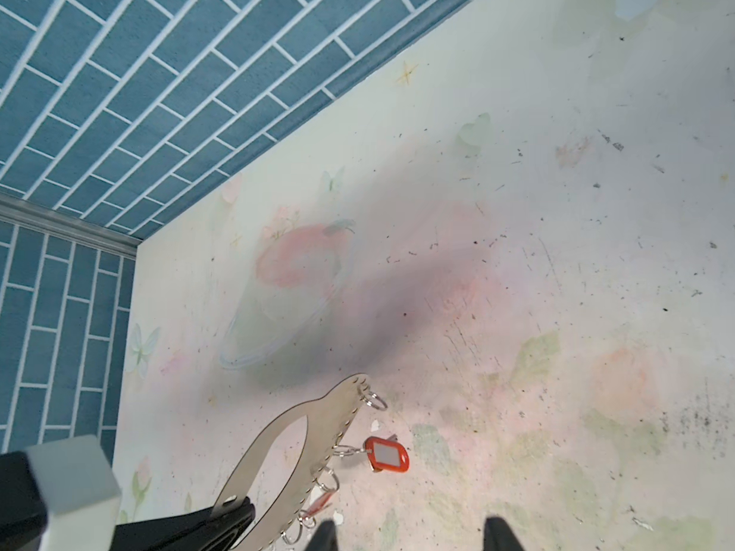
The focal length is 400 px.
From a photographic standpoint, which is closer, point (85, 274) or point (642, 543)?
point (642, 543)

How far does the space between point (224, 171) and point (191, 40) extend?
23.1 centimetres

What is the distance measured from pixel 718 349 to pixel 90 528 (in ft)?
1.072

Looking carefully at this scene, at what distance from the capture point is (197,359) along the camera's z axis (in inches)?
24.29

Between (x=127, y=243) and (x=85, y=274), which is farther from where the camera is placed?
(x=127, y=243)

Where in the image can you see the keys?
(385, 454)

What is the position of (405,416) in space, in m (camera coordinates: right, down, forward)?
(0.038, 0.125, 0.368)

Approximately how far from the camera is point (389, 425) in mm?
376

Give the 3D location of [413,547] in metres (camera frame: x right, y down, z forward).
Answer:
(0.041, 0.219, 0.327)

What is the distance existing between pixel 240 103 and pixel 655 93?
0.510 meters

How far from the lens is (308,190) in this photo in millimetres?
552

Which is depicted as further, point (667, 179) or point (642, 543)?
point (667, 179)

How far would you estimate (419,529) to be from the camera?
0.328 meters

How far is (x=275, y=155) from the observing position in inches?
24.70

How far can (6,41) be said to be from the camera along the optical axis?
52.1 centimetres

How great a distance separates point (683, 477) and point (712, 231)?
0.508ft

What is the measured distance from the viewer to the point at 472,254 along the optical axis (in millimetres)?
369

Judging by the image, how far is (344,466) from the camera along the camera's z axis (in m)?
0.395
